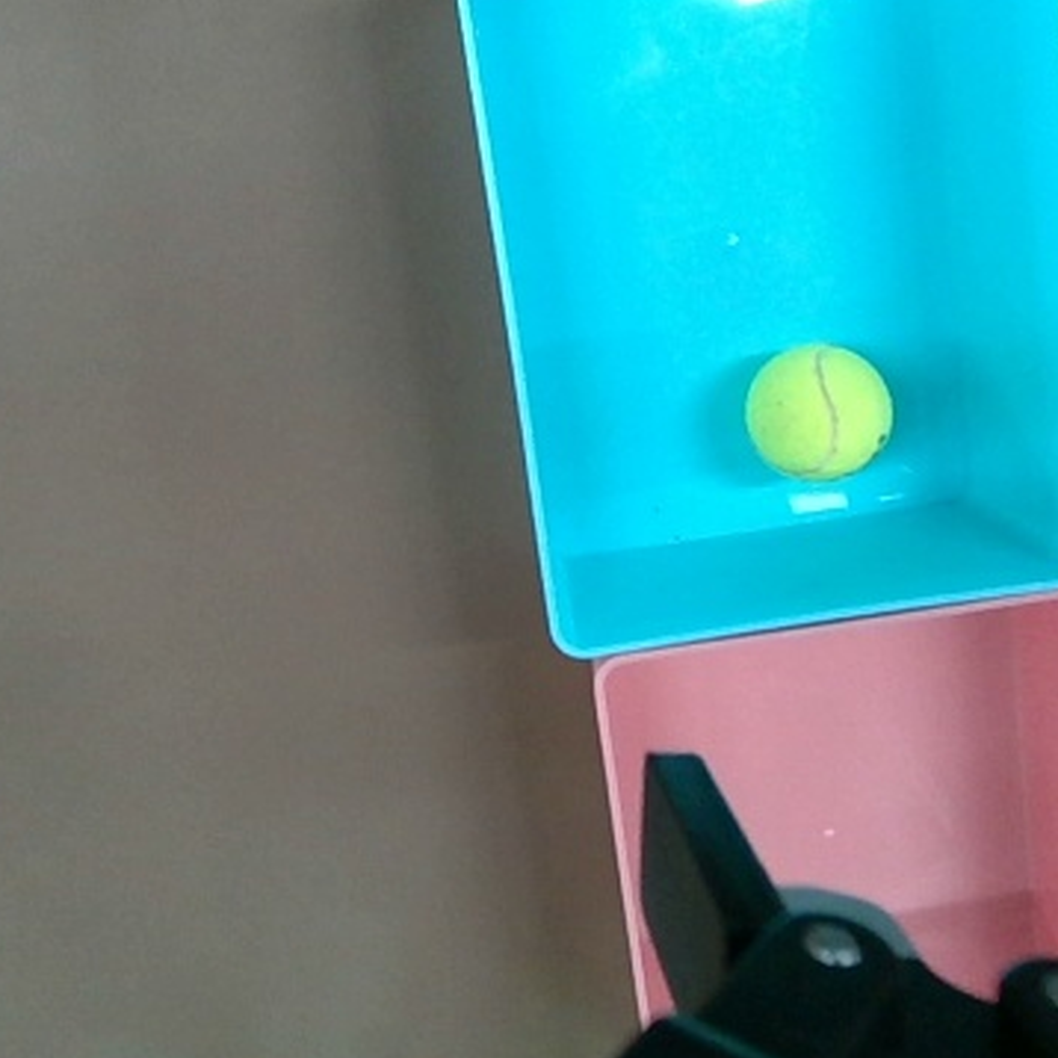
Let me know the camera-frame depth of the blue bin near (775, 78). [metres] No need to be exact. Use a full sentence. Along the camera's viewing axis, the blue bin near (775, 78) is 0.55 m out.
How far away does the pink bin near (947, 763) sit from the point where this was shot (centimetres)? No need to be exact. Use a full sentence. In this image, the depth of the pink bin near (947, 763) is roughly 60 cm.
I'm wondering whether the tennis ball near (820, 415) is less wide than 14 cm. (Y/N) Y
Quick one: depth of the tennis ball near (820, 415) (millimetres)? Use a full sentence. The estimated depth of the tennis ball near (820, 415) from the camera is 516 mm.
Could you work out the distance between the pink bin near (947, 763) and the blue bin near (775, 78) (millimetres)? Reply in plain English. Straight-line distance, the pink bin near (947, 763) to the blue bin near (775, 78): 372 mm.
